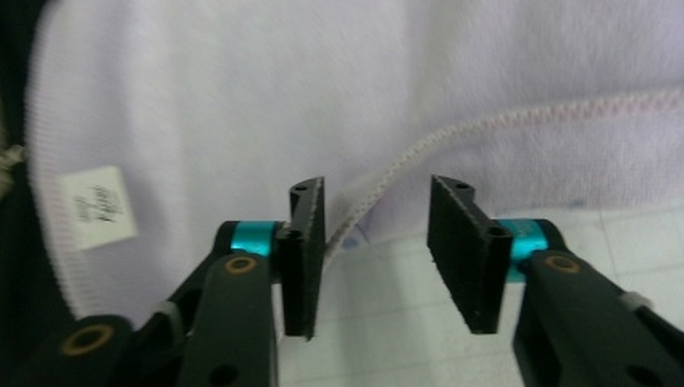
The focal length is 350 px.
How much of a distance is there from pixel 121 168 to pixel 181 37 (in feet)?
0.21

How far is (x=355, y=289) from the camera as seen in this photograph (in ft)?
0.43

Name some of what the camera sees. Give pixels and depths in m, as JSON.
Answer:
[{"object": "stitched hem", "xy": [484, 121], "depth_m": 0.127}]

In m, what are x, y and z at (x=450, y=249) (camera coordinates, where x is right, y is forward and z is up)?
(0.028, 0.090, -0.014)

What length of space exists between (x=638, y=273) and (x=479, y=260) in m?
0.09

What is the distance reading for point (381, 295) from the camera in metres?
0.13

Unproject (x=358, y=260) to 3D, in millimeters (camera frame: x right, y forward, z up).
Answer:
(7, 133, -26)

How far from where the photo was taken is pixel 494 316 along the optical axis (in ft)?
0.25

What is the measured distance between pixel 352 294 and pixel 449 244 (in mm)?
53

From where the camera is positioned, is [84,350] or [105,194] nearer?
[84,350]

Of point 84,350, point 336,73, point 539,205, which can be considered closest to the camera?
point 84,350

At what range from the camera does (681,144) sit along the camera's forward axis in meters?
0.12

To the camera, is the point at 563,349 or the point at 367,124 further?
the point at 367,124

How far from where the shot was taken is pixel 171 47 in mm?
155

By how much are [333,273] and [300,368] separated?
3.7 cm

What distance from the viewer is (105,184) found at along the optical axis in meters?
0.15

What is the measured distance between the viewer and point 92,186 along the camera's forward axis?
0.15m

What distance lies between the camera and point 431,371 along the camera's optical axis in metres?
0.13
